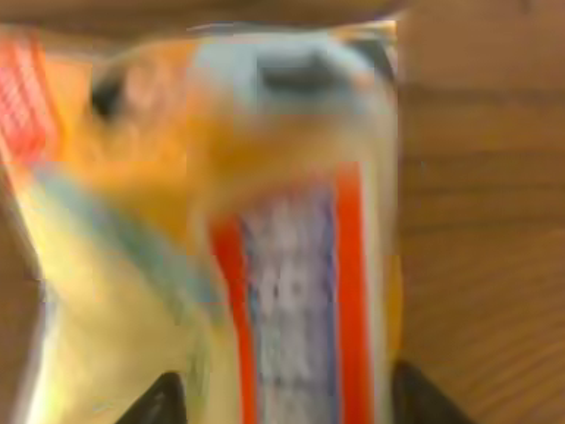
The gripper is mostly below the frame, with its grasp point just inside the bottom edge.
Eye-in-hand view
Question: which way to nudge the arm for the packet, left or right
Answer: left

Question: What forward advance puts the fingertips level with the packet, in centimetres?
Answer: 8.2

